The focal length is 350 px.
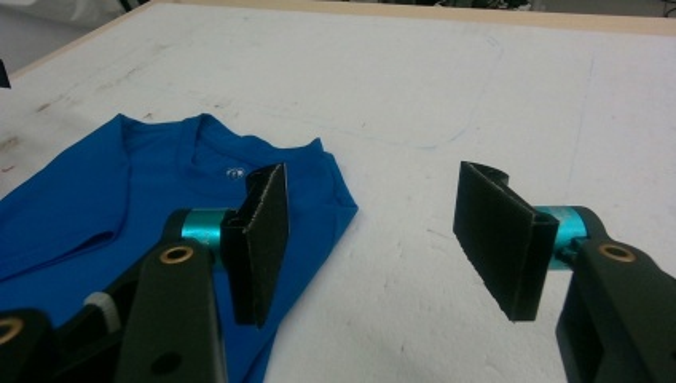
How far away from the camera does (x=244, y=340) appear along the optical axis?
0.174 meters

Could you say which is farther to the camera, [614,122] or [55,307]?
[614,122]

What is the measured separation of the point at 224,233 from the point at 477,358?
5.38 inches

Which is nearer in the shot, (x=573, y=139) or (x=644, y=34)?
(x=573, y=139)

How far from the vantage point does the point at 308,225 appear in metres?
0.212

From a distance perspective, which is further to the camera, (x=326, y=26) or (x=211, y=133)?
(x=326, y=26)

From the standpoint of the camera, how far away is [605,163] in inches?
8.46

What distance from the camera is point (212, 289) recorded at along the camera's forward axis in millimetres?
62

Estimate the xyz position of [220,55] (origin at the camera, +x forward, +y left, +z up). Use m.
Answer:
(0.420, 0.142, 0.165)

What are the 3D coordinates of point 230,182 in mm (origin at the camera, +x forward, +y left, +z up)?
(254, 78, 6)

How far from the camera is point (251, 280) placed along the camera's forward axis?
0.256ft

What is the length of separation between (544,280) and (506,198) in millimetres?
20

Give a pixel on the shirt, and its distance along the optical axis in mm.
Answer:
(120, 184), 282 mm

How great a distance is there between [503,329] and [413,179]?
0.106 meters

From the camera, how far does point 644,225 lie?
184mm

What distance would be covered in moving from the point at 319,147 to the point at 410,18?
243 mm

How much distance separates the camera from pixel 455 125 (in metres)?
0.262

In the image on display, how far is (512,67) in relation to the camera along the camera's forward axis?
0.299 meters
